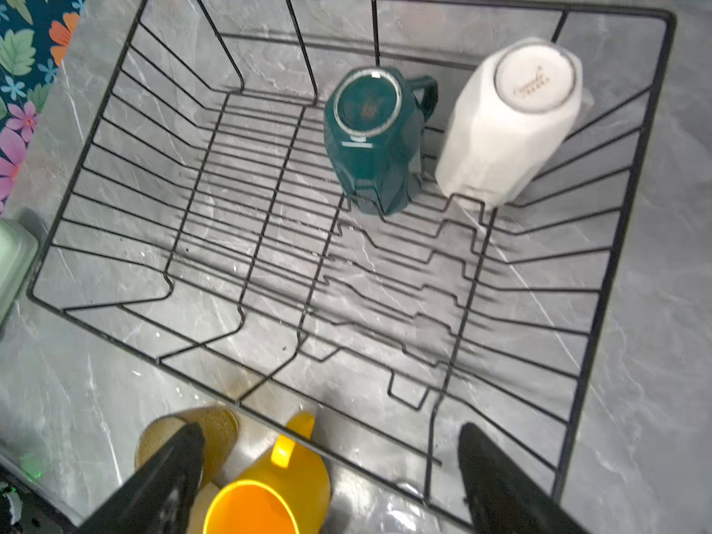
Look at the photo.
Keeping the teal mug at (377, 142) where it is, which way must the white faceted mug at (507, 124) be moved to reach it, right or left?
left

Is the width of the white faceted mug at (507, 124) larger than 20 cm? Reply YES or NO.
NO

